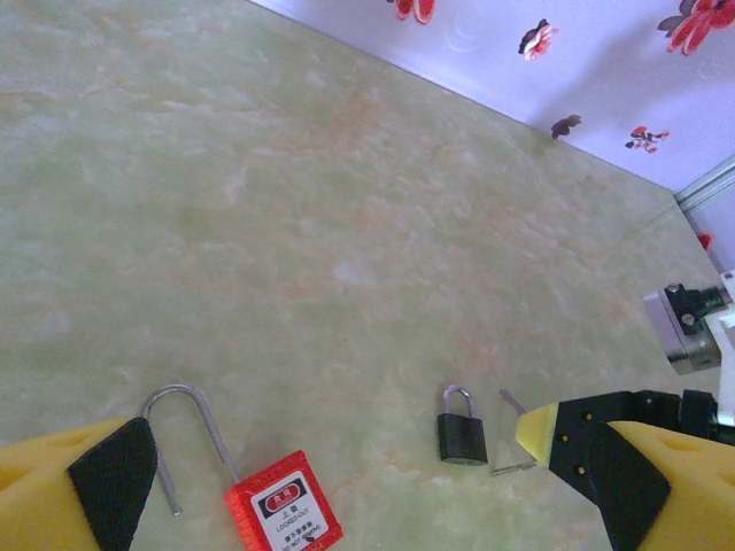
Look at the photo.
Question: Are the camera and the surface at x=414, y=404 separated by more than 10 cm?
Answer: yes

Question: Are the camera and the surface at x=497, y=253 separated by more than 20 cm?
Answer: yes

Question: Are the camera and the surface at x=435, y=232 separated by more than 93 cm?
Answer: no

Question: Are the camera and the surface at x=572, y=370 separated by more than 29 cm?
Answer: yes

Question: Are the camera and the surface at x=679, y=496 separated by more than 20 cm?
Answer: no

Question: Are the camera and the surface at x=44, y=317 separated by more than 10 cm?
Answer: yes

